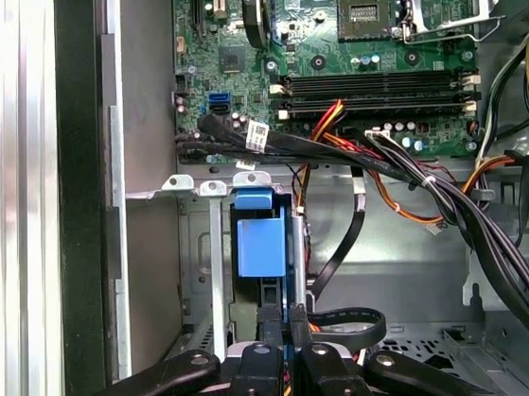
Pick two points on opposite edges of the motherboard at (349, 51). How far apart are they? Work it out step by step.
Real span: about 24.2 cm
Edge pixels: (175, 51), (475, 51)
Span in the image = 475 - 175 = 300 px
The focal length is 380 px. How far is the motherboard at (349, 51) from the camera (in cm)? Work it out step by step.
Depth = focal length * real span / span in the image = 380 * 24.2 / 300 = 30.7 cm
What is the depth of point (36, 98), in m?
0.343
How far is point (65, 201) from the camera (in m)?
0.158
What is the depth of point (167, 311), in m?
0.277
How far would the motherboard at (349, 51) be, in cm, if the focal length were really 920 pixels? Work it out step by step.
Depth = focal length * real span / span in the image = 920 * 24.2 / 300 = 74.2 cm
